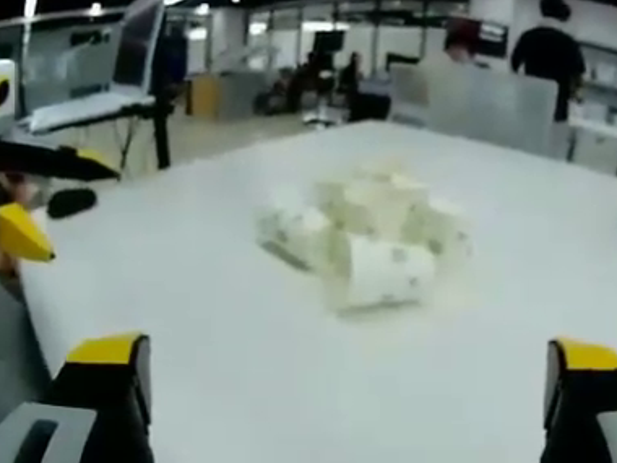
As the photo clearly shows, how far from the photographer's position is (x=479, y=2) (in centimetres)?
378.3

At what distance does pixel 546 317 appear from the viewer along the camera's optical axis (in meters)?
0.285

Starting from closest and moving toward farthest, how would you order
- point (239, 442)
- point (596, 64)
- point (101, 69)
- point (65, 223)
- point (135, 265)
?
point (239, 442)
point (135, 265)
point (65, 223)
point (596, 64)
point (101, 69)

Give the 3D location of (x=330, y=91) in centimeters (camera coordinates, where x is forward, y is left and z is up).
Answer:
(511.9, -32.4, 220.1)

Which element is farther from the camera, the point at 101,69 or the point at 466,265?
the point at 101,69

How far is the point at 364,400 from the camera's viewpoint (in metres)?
0.228

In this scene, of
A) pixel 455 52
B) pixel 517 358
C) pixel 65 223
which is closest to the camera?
pixel 517 358

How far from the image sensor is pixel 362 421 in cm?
21.1

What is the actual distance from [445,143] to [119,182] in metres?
0.896

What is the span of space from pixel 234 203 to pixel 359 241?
0.980 ft

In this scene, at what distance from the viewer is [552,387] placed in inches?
2.96

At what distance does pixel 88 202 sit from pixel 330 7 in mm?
5759

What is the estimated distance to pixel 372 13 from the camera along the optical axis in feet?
15.812

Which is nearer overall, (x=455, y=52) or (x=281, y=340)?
(x=281, y=340)

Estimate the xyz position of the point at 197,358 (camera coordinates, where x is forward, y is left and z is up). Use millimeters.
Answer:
(260, 92, -105)

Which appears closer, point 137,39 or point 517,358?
point 517,358

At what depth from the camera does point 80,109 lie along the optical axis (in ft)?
1.888

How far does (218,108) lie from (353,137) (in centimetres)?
467.4

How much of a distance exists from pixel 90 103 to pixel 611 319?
0.997 m

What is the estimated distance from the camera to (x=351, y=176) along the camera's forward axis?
1.336ft

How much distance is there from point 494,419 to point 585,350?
16.2 cm

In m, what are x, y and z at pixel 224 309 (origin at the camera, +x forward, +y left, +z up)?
(0.318, 0.080, -0.075)

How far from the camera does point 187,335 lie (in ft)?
0.927
